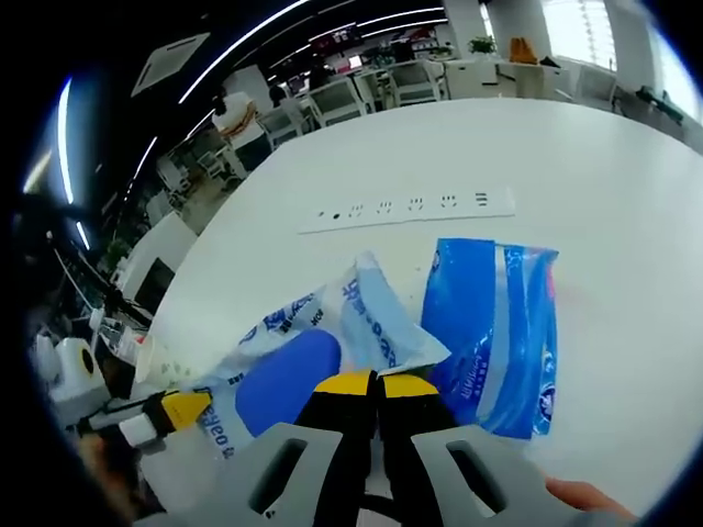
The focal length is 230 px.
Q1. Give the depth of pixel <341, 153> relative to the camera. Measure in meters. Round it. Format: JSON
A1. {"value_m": 0.50}

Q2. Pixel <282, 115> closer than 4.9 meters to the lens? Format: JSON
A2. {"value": true}

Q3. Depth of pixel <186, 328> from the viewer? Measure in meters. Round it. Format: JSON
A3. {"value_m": 0.30}

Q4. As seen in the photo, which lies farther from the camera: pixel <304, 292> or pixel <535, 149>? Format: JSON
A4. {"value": "pixel <535, 149>"}

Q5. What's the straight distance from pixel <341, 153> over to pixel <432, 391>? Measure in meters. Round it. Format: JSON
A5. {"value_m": 0.54}

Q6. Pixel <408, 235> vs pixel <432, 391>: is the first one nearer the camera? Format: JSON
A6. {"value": false}

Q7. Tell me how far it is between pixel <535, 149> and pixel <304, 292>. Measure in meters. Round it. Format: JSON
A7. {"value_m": 0.44}

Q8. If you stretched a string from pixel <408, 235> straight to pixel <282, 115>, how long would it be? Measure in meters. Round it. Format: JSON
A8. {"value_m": 3.06}

